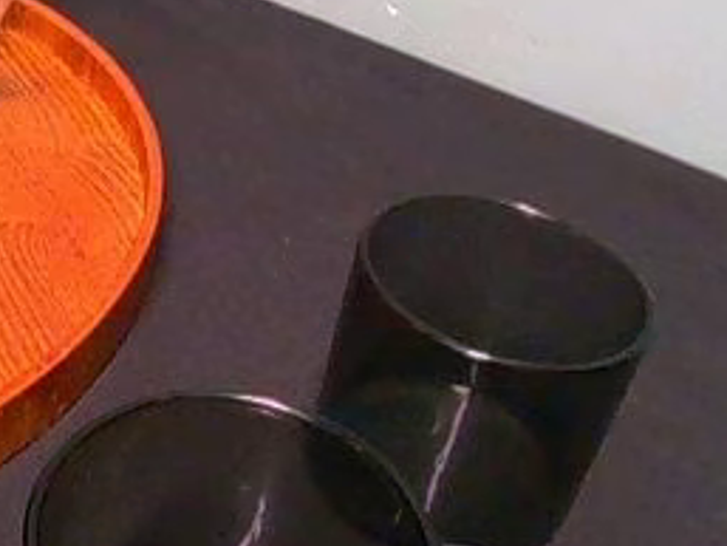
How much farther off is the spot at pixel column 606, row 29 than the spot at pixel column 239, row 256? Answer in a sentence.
The gap is 0.119 meters.
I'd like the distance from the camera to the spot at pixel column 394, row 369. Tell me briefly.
About 0.239 meters.
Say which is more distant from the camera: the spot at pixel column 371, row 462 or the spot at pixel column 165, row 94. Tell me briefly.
Farther: the spot at pixel column 165, row 94
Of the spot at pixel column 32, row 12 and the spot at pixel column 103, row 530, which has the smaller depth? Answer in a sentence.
The spot at pixel column 103, row 530 sits closer.
